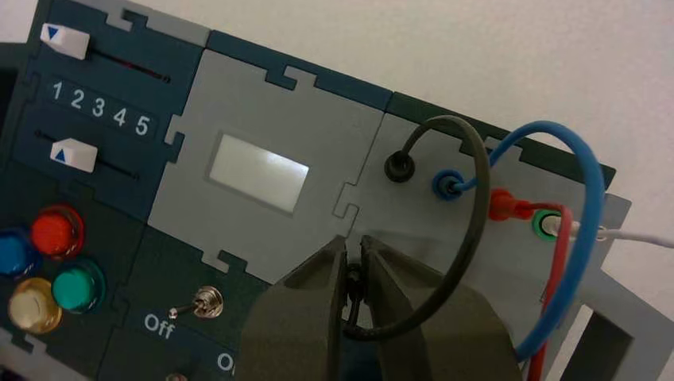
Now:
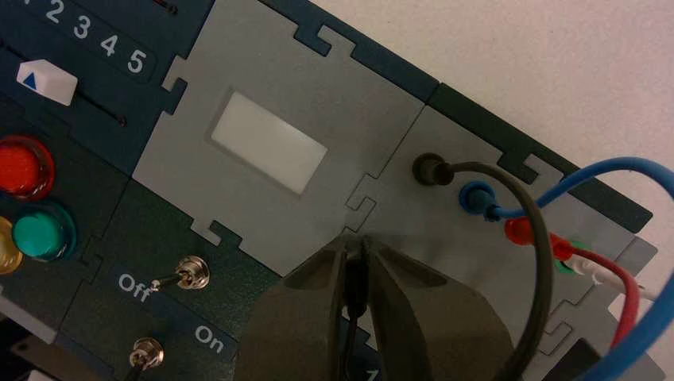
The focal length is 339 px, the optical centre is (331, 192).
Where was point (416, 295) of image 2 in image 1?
on the gripper
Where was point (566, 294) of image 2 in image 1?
hidden
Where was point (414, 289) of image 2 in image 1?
on the gripper
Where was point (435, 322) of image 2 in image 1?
on the gripper
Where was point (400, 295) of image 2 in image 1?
on the gripper
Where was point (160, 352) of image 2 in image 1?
out of view
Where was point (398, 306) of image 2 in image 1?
on the gripper
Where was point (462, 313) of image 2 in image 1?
on the gripper
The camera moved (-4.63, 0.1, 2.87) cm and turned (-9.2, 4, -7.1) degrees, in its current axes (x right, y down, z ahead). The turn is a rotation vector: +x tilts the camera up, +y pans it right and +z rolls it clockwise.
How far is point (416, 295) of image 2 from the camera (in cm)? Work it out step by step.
Match in image 1: it moves with the camera, so can't triangulate
Estimated depth: about 8.3 cm
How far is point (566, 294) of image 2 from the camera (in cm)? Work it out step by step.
Match in image 1: hidden, so can't triangulate
Estimated depth: about 13.3 cm
